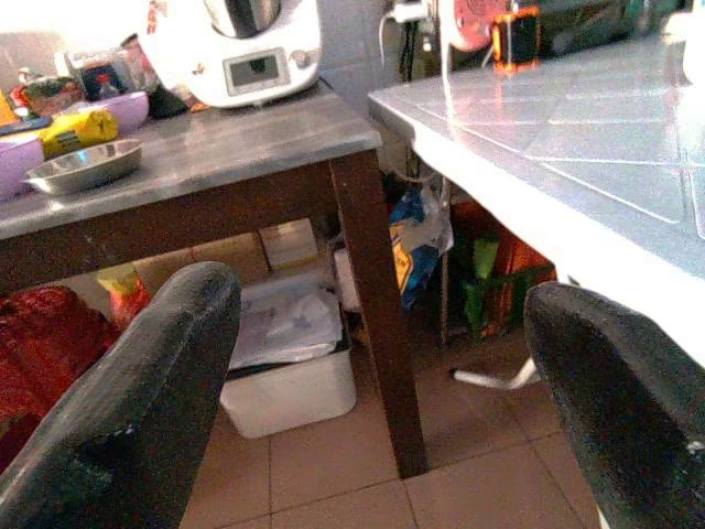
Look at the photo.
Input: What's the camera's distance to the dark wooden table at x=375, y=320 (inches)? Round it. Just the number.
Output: 27
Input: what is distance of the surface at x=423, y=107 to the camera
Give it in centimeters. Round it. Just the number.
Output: 60
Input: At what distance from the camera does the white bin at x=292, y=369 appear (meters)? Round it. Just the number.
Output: 0.94
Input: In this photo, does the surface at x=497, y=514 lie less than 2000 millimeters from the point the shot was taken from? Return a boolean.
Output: true
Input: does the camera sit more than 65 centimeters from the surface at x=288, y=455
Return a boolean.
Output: true
